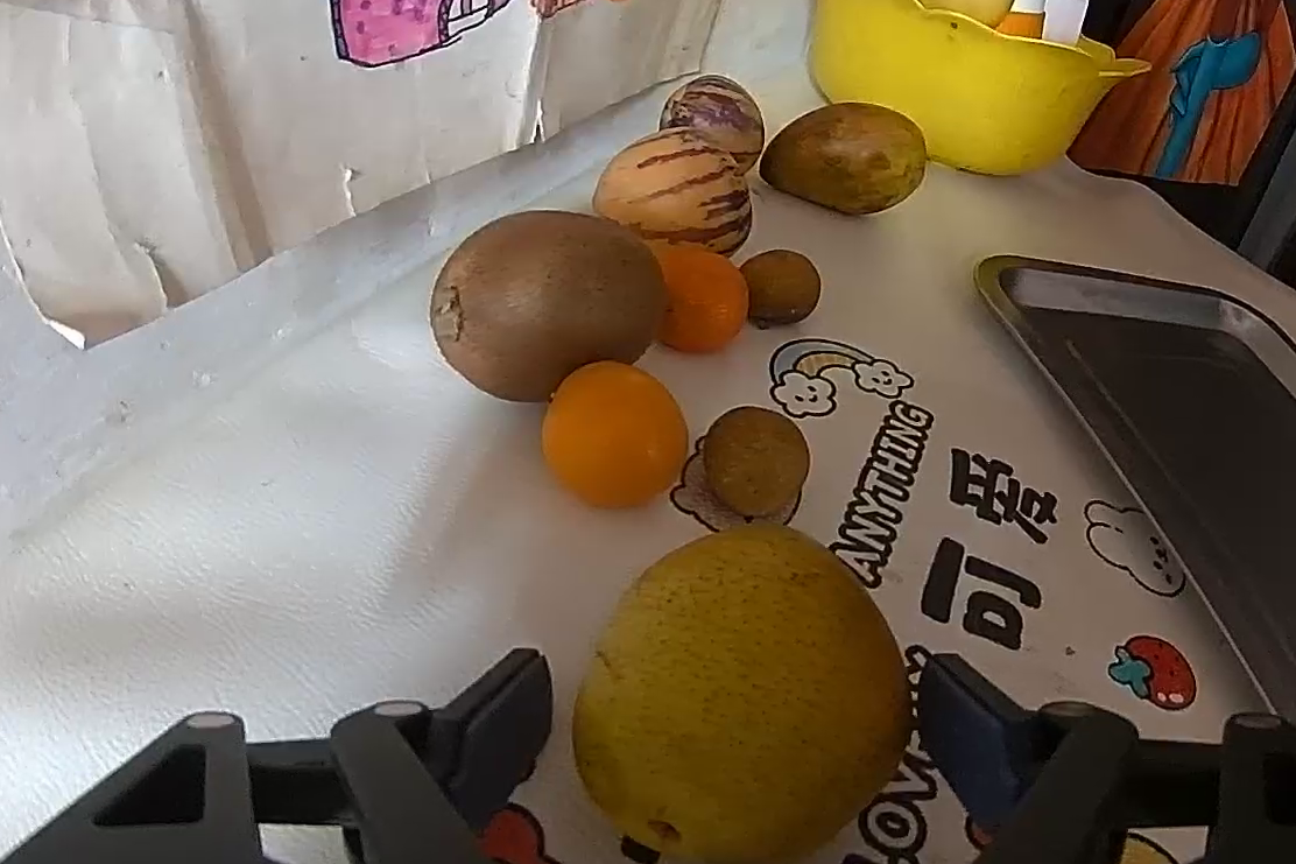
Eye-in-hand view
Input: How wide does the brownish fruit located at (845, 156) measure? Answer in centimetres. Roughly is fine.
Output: Roughly 7 centimetres.
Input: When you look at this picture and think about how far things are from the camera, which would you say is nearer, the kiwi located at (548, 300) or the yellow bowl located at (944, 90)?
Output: The kiwi, by the look of it.
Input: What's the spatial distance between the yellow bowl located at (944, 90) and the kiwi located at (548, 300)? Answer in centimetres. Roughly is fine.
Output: Straight line: 32 centimetres.
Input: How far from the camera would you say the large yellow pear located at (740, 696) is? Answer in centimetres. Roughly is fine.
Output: Close to 12 centimetres.
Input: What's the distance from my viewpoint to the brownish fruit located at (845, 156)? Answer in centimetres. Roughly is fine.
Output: Estimated at 36 centimetres.
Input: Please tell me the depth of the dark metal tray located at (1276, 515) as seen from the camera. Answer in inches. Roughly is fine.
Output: It's roughly 12 inches from the lens.
